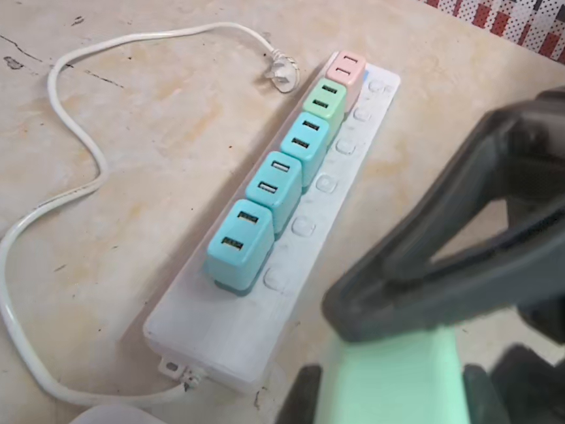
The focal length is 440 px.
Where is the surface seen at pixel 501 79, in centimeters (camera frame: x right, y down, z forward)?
(26.4, -14.8, 47.7)

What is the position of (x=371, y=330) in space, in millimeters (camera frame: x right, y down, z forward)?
(16, 19, 79)

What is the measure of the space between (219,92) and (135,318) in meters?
0.213

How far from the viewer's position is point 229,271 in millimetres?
286

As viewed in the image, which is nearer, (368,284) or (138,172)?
(368,284)

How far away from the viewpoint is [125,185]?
1.304ft

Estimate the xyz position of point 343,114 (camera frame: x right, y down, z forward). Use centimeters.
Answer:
(5.3, -7.9, 37.1)

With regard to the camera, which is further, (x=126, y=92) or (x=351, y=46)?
(x=351, y=46)

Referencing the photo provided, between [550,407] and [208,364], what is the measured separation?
21.0cm

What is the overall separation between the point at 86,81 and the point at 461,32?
428 mm

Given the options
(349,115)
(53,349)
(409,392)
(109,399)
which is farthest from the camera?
(349,115)

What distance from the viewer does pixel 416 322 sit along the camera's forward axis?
0.251ft

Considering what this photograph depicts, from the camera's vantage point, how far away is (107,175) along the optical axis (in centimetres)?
40.1

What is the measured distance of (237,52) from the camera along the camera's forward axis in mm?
490

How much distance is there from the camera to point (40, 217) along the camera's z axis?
38.4 cm

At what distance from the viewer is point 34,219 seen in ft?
1.254

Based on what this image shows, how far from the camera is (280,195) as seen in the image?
29.9cm

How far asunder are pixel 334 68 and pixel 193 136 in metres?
0.143

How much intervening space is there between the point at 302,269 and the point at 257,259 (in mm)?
43

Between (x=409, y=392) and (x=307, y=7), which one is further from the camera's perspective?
(x=307, y=7)

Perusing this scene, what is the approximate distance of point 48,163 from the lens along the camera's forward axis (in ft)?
1.342

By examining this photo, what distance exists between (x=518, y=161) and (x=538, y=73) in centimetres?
48.4

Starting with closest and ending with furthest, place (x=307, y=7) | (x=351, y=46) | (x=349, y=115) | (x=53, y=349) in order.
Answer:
(x=53, y=349), (x=349, y=115), (x=351, y=46), (x=307, y=7)
